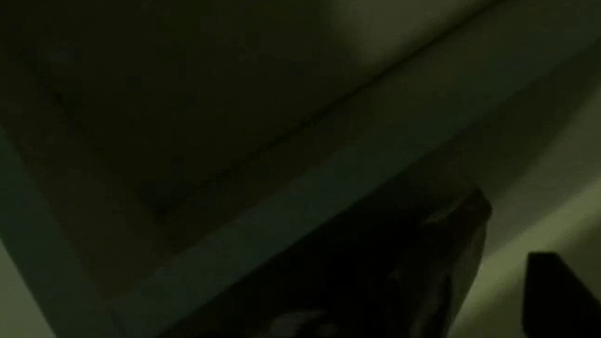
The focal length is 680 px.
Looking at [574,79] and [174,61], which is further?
[174,61]

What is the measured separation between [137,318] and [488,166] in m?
0.13

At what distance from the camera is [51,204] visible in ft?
0.55

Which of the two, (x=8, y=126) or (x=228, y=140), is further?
(x=228, y=140)

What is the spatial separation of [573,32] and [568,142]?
129 millimetres

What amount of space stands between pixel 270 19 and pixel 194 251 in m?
0.31

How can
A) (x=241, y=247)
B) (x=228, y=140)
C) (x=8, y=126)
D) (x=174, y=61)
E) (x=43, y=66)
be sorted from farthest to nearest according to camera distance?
1. (x=228, y=140)
2. (x=174, y=61)
3. (x=43, y=66)
4. (x=8, y=126)
5. (x=241, y=247)

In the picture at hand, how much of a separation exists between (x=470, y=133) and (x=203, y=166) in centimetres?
39.6

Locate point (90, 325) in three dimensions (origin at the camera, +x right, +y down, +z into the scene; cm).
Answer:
(-4.7, 3.5, 15.3)

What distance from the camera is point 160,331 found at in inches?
5.98

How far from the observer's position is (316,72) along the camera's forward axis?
20.93 inches

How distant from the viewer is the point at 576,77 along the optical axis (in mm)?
195

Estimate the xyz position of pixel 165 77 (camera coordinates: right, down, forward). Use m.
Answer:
(-0.084, -0.057, 0.433)

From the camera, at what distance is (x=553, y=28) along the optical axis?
0.573 ft

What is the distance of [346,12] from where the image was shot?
1.602ft

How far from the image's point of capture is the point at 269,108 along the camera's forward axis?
0.54 m

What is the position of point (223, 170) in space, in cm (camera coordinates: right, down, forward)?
(-6.4, 0.2, 57.5)

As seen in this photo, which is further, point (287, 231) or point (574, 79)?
point (574, 79)

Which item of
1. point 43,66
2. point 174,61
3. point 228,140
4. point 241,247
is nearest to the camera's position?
point 241,247

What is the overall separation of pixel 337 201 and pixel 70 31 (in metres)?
0.25

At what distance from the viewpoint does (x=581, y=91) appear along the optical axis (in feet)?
0.71

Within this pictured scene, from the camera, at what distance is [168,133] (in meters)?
0.48

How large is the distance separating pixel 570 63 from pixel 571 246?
1.341 feet
